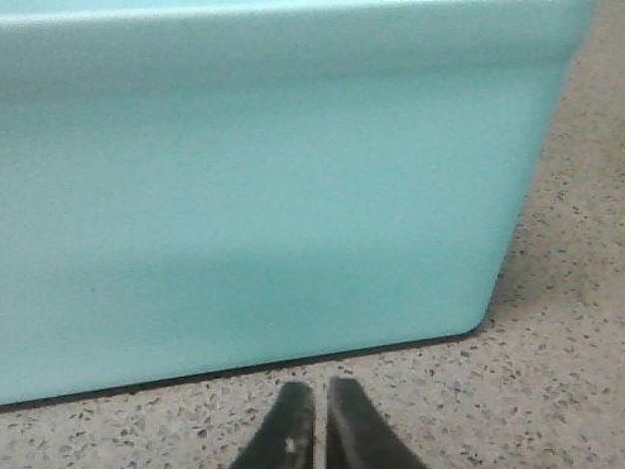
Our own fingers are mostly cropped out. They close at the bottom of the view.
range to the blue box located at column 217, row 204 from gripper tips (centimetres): 6.2
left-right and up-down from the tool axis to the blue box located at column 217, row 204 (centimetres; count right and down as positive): (-2.2, -3.7)
